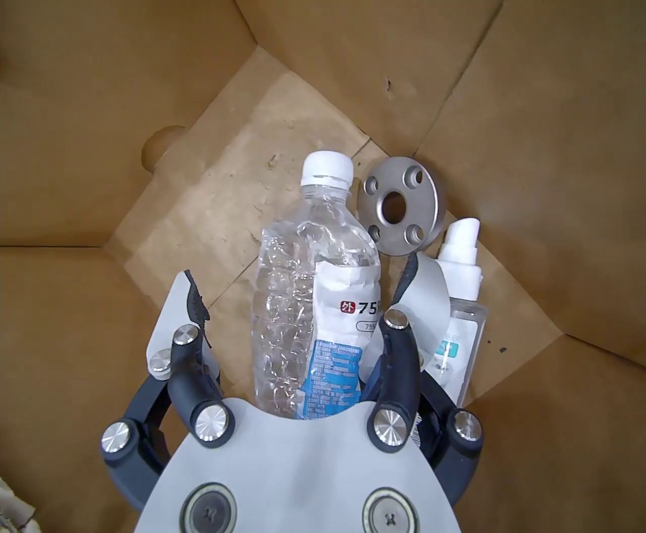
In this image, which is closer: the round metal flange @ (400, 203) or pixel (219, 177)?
the round metal flange @ (400, 203)

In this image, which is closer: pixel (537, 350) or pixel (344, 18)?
pixel (344, 18)

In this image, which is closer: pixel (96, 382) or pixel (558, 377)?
pixel (558, 377)

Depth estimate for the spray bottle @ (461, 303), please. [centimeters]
13.1 cm

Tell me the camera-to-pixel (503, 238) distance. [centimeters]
13.1 cm

